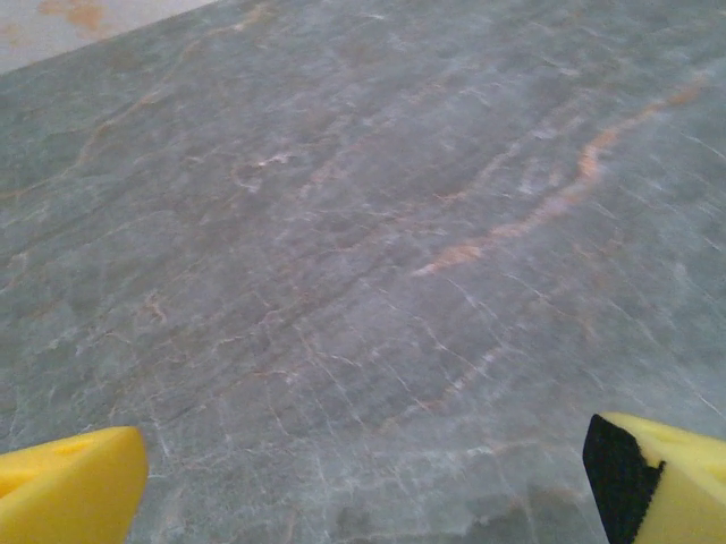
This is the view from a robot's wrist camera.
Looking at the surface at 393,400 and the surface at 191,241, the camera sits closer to the surface at 393,400.
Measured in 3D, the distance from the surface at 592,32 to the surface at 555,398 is 21.5 cm.
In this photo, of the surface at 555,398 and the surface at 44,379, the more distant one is the surface at 44,379.
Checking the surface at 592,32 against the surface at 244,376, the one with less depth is the surface at 244,376.
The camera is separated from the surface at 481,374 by 17.3 cm.
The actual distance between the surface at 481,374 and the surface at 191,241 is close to 16.9 cm.
